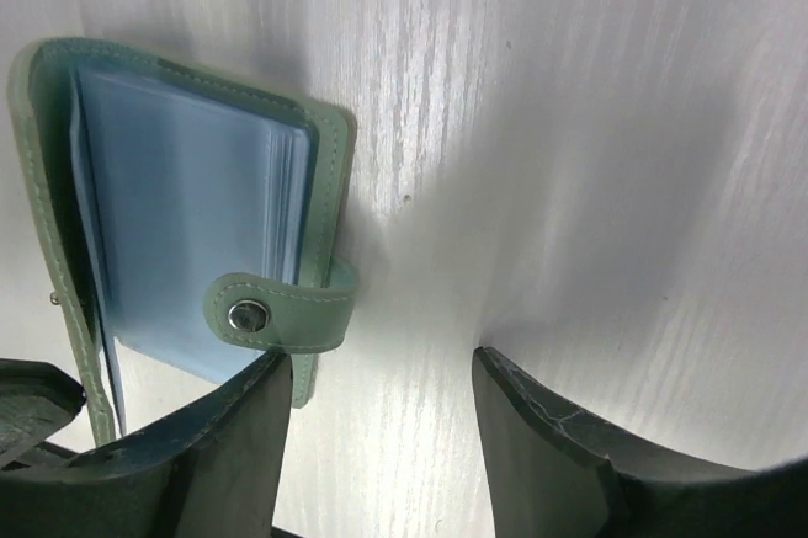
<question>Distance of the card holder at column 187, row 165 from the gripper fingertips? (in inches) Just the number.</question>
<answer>2.8</answer>
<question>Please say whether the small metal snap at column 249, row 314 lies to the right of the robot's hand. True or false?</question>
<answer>False</answer>
